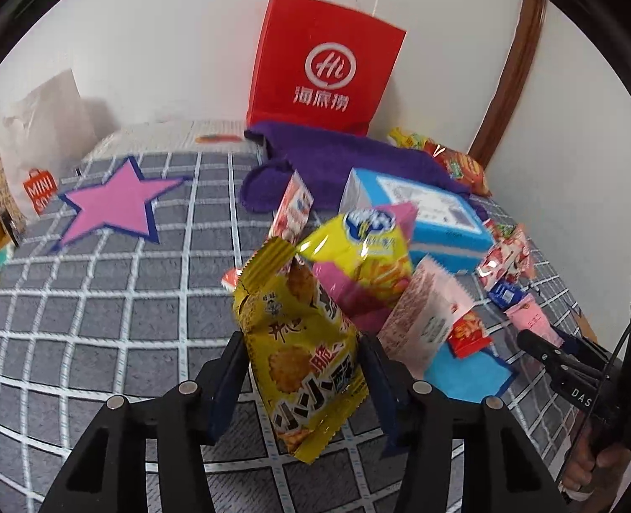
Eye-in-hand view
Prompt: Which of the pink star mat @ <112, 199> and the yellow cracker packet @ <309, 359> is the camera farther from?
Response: The pink star mat

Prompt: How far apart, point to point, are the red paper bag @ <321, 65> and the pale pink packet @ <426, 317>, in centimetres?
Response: About 39.9 centimetres

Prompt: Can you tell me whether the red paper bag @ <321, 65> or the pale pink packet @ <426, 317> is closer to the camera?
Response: The pale pink packet

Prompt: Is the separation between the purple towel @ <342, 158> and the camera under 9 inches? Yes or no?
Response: No

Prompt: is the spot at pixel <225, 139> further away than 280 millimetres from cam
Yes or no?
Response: Yes

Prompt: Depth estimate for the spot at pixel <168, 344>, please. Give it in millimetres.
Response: About 133 millimetres

